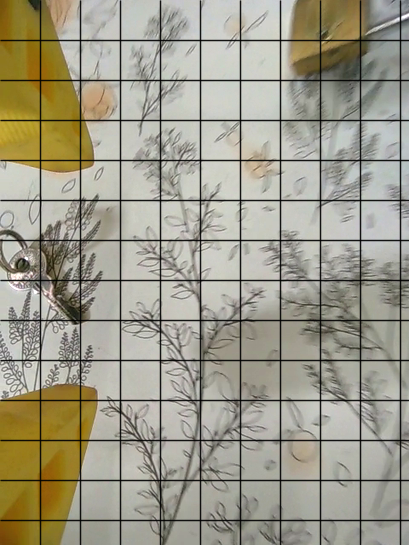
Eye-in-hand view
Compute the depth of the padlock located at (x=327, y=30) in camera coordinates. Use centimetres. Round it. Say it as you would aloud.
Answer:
Eleven centimetres
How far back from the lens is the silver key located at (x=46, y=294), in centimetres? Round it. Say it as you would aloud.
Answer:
Twelve centimetres
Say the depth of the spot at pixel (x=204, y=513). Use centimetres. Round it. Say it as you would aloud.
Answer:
Ten centimetres
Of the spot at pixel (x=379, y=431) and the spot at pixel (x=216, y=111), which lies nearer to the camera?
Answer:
The spot at pixel (x=379, y=431)
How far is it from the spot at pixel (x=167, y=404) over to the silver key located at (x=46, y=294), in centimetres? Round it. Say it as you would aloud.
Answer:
Six centimetres
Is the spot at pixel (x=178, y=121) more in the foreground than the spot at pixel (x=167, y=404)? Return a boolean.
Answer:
False
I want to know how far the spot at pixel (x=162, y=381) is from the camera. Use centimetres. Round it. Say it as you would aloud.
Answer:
Eleven centimetres
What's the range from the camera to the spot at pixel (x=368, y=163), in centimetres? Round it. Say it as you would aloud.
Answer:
Twelve centimetres
